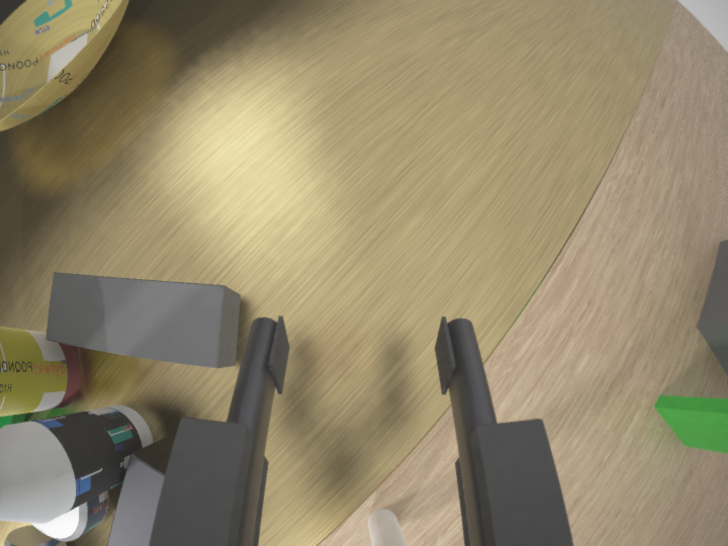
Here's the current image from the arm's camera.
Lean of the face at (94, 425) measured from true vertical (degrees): 0°
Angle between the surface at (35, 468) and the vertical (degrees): 21°
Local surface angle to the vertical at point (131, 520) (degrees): 90°
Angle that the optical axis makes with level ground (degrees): 77°
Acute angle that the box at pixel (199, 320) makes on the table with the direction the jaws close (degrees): 2°
